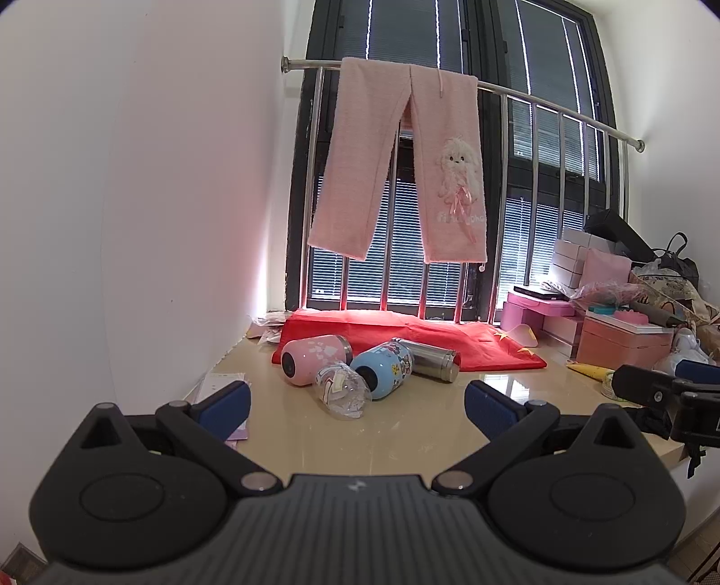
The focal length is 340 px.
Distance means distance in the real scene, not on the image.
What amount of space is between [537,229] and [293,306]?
93.0cm

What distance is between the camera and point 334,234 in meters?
0.960

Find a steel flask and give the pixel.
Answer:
[430,359]

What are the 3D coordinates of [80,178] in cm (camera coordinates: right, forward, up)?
(-24.6, 20.7, 10.9)

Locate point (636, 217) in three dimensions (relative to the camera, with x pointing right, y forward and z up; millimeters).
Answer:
(1210, 1052, 368)

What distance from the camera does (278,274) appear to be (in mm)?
1137

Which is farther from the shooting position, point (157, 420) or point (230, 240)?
point (230, 240)

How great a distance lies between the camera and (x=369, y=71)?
899 mm

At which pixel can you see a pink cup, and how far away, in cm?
(311, 360), 56.0 cm

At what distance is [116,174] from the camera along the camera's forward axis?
0.263 m

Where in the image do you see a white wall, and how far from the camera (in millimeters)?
(135, 225), 320 millimeters

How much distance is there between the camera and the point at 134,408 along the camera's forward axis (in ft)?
1.078

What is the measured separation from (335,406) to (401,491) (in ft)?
1.467

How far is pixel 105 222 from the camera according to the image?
0.260 m

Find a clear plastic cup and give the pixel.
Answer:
(342,390)

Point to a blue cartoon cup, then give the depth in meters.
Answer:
(385,368), 0.527 meters

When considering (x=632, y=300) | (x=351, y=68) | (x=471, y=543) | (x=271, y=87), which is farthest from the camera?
(x=351, y=68)

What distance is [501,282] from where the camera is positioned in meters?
1.166

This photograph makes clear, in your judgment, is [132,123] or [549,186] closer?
[132,123]

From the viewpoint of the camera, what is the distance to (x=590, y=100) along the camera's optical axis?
3.584 feet

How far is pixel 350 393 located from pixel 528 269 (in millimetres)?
908

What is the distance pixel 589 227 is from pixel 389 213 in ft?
2.490

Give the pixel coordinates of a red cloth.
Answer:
[405,333]
